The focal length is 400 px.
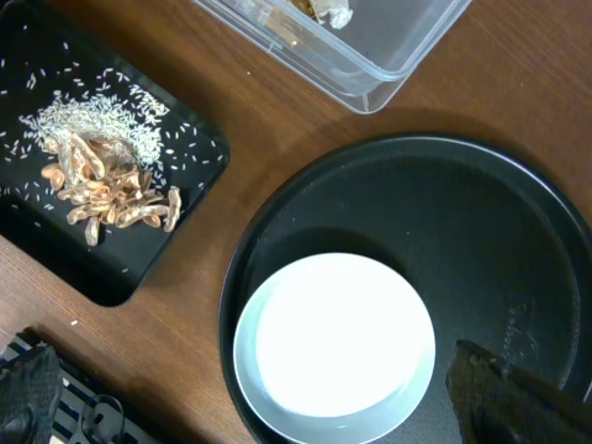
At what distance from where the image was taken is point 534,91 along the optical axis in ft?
1.307

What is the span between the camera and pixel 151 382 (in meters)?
0.385

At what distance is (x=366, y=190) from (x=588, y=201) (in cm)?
21.5

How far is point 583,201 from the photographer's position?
409 mm

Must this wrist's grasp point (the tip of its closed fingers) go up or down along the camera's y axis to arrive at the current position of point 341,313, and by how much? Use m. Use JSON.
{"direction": "down", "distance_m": 0.055}

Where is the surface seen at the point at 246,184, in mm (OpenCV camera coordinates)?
(-49, -36, 381)

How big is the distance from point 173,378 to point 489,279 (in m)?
0.323

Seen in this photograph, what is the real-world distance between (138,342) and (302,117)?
27.1 cm

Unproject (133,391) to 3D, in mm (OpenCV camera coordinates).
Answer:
(-162, 170, 385)

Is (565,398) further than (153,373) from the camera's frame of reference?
No

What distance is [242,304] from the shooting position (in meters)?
0.381

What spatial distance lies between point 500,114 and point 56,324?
0.476 m

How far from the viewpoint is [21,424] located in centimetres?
7.7

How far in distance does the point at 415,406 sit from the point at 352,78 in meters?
0.312

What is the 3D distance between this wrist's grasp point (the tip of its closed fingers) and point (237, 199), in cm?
29.5

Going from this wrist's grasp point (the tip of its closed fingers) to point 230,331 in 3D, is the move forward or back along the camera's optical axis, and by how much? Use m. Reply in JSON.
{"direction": "forward", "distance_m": 0.279}

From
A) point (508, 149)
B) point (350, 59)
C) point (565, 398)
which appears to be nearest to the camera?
point (565, 398)

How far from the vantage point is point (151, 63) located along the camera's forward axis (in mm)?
365

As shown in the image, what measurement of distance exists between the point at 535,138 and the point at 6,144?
0.505 meters

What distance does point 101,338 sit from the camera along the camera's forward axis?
1.242ft

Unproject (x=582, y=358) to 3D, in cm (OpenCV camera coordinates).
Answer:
(27.4, 13.1, 40.9)

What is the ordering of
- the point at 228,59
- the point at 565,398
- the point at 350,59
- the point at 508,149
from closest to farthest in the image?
the point at 565,398, the point at 350,59, the point at 228,59, the point at 508,149

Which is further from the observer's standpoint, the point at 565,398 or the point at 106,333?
the point at 106,333

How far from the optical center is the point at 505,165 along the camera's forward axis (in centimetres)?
38.4

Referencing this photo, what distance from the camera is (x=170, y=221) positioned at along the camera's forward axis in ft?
1.216

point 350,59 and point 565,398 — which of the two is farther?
point 350,59

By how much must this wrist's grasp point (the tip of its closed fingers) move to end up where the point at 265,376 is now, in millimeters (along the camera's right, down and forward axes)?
(-20, 117, 295)
